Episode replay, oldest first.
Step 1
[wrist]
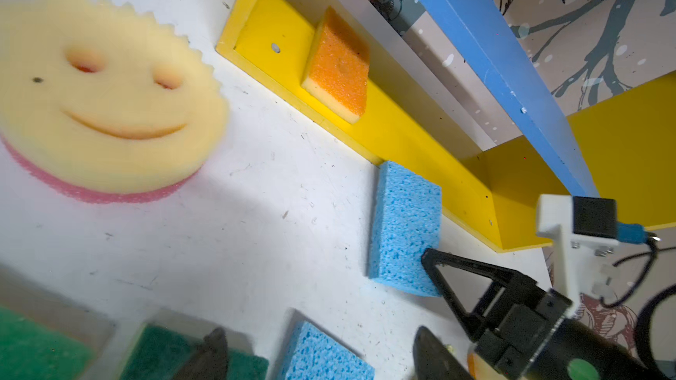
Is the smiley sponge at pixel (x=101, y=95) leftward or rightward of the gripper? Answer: left
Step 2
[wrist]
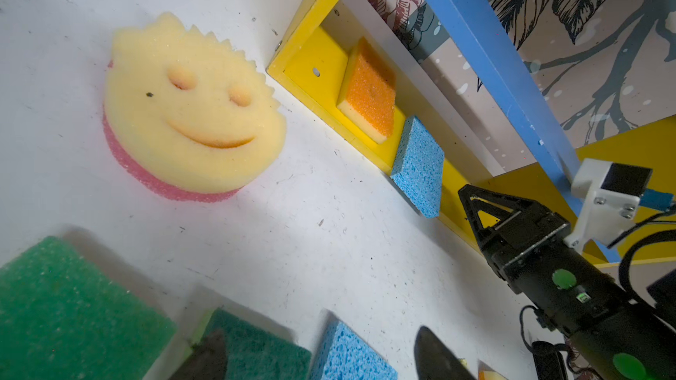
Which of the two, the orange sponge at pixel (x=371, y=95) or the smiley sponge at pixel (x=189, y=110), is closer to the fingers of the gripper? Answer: the smiley sponge
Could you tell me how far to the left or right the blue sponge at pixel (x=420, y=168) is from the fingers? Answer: 13.1 centimeters right
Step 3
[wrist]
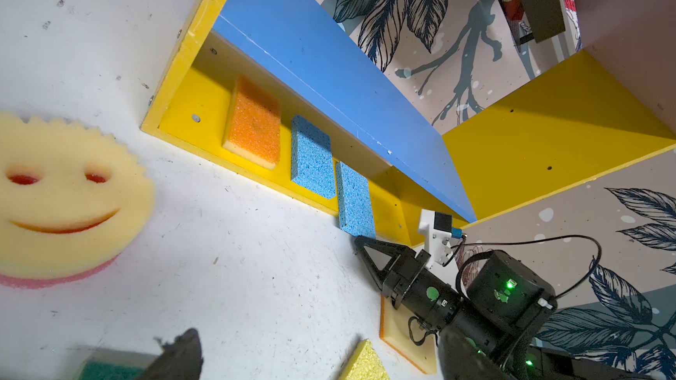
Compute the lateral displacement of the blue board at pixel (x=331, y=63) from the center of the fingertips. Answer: 1.8 centimeters right
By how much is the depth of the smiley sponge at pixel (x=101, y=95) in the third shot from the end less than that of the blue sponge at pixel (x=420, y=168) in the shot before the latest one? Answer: 20.3 centimeters
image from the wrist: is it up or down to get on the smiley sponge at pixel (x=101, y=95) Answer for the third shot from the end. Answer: up
